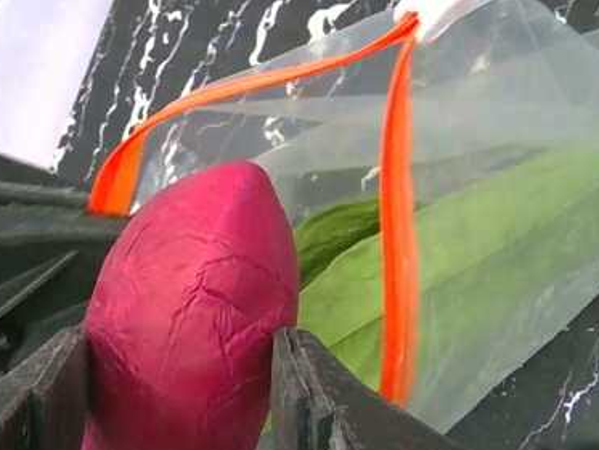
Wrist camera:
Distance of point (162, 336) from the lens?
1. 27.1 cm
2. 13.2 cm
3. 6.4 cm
2. 13.2 cm
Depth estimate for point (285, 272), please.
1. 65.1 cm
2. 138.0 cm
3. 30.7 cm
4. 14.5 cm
4. 14.5 cm
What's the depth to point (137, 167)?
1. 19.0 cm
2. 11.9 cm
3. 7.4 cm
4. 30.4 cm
1. 19.0 cm
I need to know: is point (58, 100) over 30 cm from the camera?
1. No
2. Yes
2. Yes
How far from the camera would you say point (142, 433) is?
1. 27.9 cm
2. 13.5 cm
2. 13.5 cm
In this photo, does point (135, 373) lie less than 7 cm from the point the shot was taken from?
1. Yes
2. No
2. No
